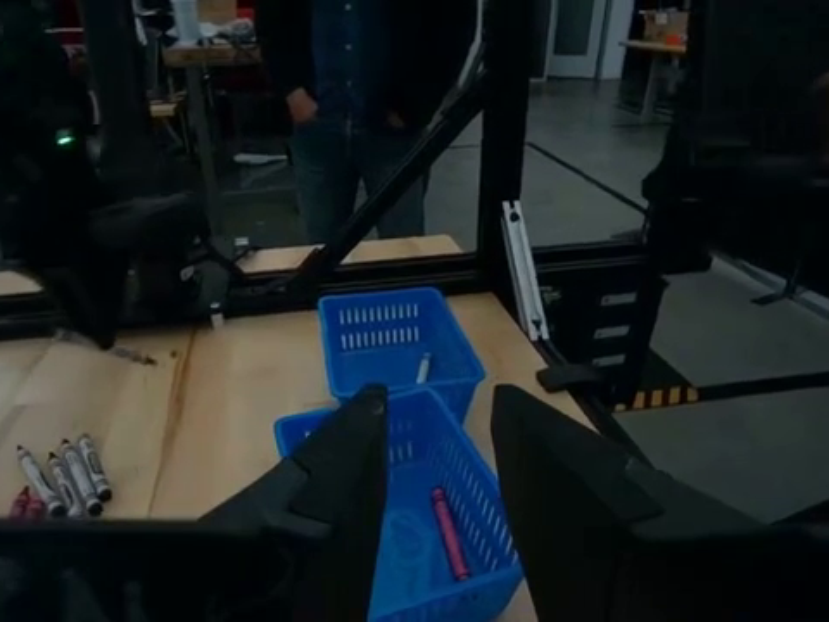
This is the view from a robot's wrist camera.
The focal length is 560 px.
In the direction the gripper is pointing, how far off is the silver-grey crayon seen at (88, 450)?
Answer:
10.2 in ahead.
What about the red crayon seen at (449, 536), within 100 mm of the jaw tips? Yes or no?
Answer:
no
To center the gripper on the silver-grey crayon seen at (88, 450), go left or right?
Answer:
Left, I think.
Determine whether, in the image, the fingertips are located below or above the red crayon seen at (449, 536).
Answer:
The fingertips appear above the red crayon seen at (449, 536) in the image.
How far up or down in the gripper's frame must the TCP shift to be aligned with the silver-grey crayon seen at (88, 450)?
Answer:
Move 7.1 in down.
